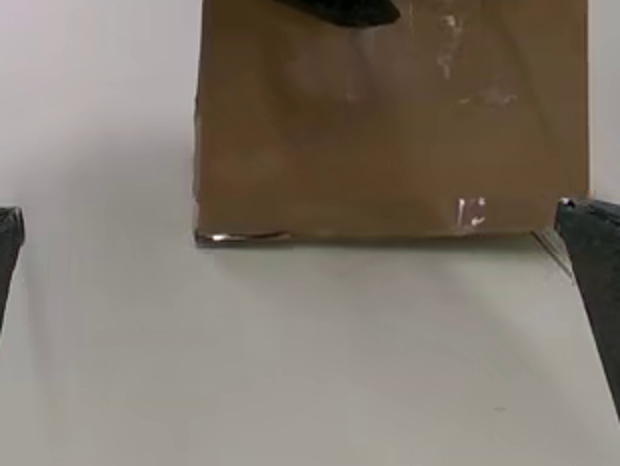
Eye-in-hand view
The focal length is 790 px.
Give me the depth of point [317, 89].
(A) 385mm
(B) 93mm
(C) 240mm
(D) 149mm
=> A
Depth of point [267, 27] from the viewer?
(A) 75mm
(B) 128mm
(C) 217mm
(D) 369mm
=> D
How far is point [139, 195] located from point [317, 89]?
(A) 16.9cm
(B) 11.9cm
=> B
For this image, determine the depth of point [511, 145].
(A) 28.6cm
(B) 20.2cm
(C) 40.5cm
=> C
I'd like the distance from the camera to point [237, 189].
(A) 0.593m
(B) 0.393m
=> B
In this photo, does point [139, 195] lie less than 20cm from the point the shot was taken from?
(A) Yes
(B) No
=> B
